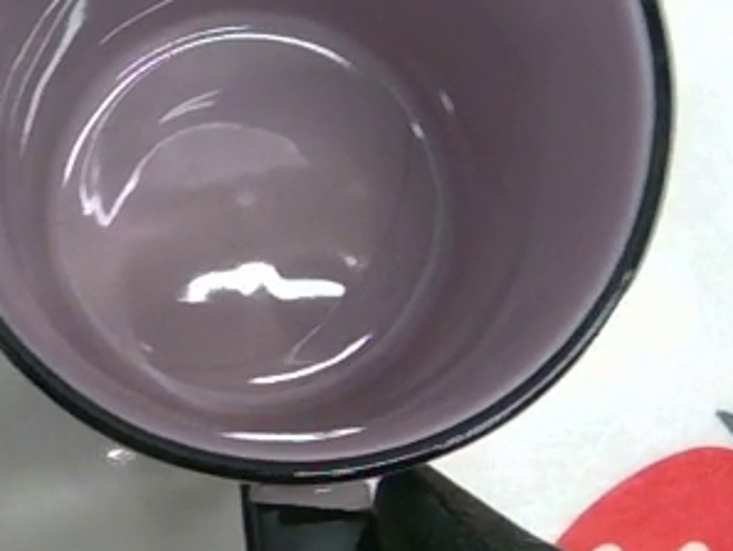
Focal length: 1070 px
[INFO] more distant of the spot at (541,369) / the spot at (716,127): The spot at (716,127)
[INFO] more distant of the spot at (457,337) / the spot at (499,450): The spot at (499,450)
[INFO] the spot at (613,43) camera depth: 13.6 cm
[INFO] the spot at (87,28) camera range: 15.1 cm
[INFO] distance camera to the spot at (568,97): 14.1 cm
